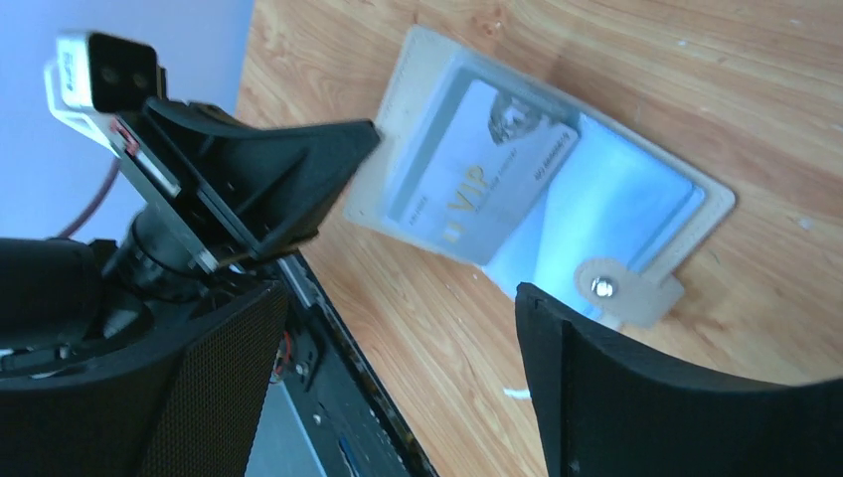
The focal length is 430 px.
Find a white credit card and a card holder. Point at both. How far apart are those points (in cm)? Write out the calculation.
White credit card: pixel (496, 146), depth ≈ 19.6 cm
Card holder: pixel (595, 228), depth ≈ 19.8 cm
Gap across the image ≈ 6.0 cm
Depth gap = 19.8 − 19.6 = 0.2 cm
Distance = √(gap across the image² + depth gap²) = √(6.0² + 0.2²) = 6.0 cm
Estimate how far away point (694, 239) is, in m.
0.175
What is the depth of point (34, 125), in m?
0.521
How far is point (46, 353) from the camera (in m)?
0.243
